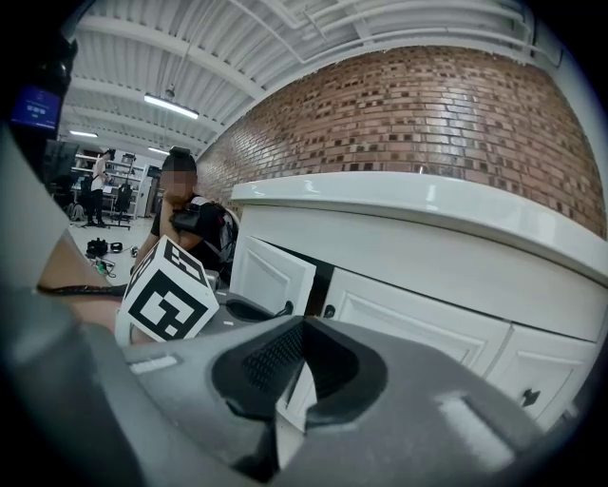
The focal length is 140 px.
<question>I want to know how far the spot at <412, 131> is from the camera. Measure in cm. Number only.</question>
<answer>52.5</answer>
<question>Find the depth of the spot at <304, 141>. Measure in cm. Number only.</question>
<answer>93.3</answer>
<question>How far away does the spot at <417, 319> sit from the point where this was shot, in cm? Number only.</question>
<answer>15.2</answer>
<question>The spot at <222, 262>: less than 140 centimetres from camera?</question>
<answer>yes</answer>
